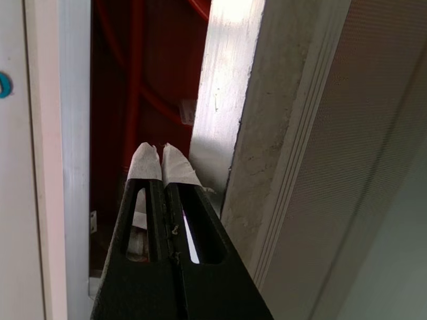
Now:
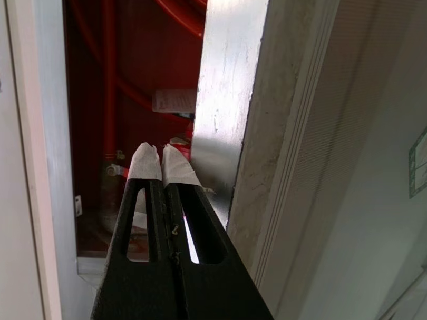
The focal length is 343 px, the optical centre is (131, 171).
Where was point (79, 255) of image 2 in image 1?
[91, 274]
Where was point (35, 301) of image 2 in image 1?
[37, 315]
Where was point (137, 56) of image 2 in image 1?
[163, 62]
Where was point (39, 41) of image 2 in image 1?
[62, 42]
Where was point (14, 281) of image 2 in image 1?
[16, 293]
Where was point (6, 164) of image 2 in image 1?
[15, 171]
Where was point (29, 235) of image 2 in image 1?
[34, 245]
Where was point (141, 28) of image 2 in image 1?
[168, 33]
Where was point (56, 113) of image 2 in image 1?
[76, 122]
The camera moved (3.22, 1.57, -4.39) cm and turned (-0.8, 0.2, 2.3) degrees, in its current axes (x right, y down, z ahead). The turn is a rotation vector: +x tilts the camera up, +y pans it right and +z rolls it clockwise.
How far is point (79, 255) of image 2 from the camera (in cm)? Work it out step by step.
Same point in image 1: (91, 274)
Lens distortion: small
Without the rotation = (91, 274) rotated by (0.8, -0.2, -2.3) degrees = (94, 270)
Disparity in x = 94 − 79 = 15 px
Pixels from centre = 94 − 131 = -37 px
Depth = (focal length × move right − pixels from centre × move ahead) ÷ disparity = (343 × 3.22 − (-37) × (-4.39)) ÷ 15 = (1104.46 − 162.43) ÷ 15 = 942.03 ÷ 15 = 62.8 cm
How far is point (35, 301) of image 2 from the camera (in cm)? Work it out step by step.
Same point in image 1: (37, 315)
Lens distortion: small
Without the rotation = (37, 315) rotated by (0.8, -0.2, -2.3) degrees = (42, 313)
Disparity in y = 313 − 301 = 12 px
Pixels from centre = 313 − 171 = 142 px
Depth = (focal length × move down − pixels from centre × move ahead) ÷ disparity = (343 × 1.57 − 142 × (-4.39)) ÷ 12 = (538.51 − (-623.38)) ÷ 12 = 1161.89 ÷ 12 = 96.8 cm
